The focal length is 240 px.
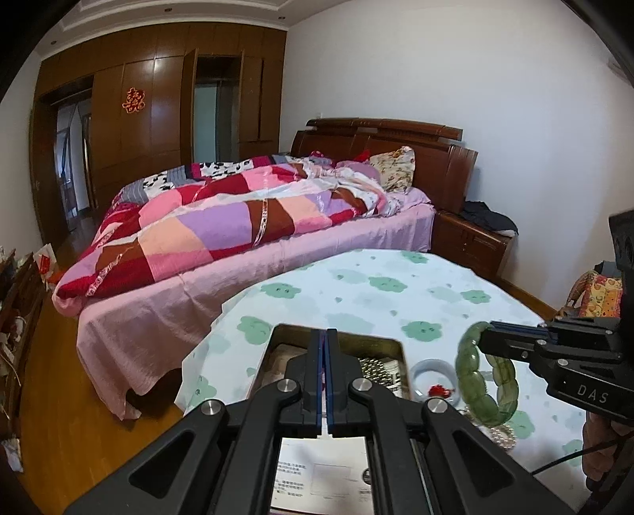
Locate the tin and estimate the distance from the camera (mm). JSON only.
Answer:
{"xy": [400, 349], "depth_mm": 259}

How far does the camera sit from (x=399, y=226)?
1.264 meters

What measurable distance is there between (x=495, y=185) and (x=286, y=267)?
1595 mm

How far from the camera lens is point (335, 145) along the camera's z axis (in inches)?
85.55

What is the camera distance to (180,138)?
92.37 inches

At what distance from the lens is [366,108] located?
1.975m

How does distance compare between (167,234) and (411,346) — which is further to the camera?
(167,234)

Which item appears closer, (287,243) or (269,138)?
(287,243)

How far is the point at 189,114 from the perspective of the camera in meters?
2.076

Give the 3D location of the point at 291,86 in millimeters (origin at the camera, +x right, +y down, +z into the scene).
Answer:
(-388, -2599, 2661)

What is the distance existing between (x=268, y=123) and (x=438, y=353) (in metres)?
3.605

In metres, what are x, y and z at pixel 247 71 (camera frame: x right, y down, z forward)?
(-0.960, -2.672, 2.288)

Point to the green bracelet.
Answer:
(485, 374)

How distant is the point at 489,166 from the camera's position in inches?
52.39

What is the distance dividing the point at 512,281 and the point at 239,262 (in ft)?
6.096

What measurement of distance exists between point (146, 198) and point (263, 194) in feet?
2.561

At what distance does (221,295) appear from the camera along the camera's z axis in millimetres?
735

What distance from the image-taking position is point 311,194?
112.8cm

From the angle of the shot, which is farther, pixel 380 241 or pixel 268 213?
pixel 380 241
